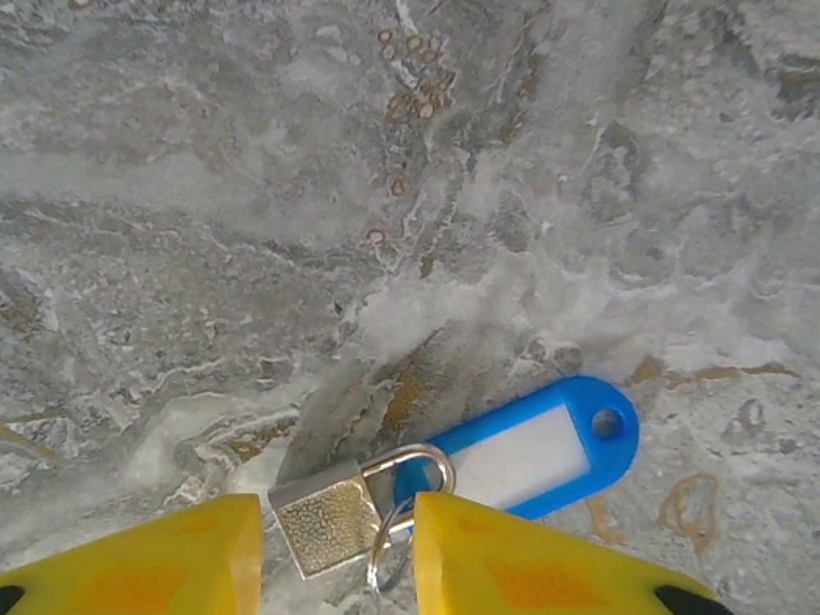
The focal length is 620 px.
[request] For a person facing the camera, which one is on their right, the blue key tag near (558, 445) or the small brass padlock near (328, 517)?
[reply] The small brass padlock.
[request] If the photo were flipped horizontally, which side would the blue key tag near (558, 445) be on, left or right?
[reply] Left.
